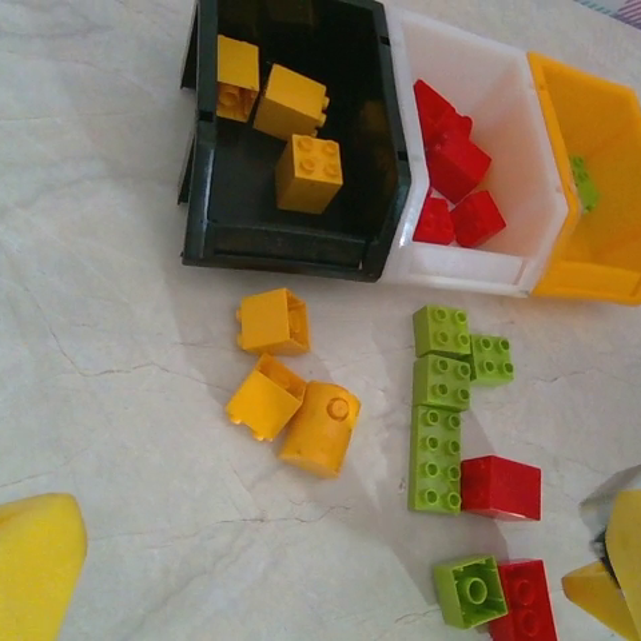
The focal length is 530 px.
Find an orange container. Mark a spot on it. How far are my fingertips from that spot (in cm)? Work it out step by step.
Where the fingertips would meet: at (345, 520), depth: about 9.3 cm
Orange container: at (617, 147), depth: about 44.3 cm
Forward = object depth - fingertip depth = 44.3 - 9.3 = 35.0 cm
Right of the fingertips: about 23.5 cm
Down from the fingertips: about -18.4 cm
Total distance = sqrt(forward^2 + right^2 + down^2) = sqrt(35.0^2 + 23.5^2 + (-18.4)^2) = 46.0 cm
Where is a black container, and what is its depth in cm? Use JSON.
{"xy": [282, 247], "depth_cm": 29.9}
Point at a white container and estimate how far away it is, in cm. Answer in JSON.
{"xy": [509, 120], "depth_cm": 39.1}
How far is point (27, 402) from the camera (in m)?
0.26
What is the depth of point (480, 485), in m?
0.31
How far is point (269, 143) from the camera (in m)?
0.36
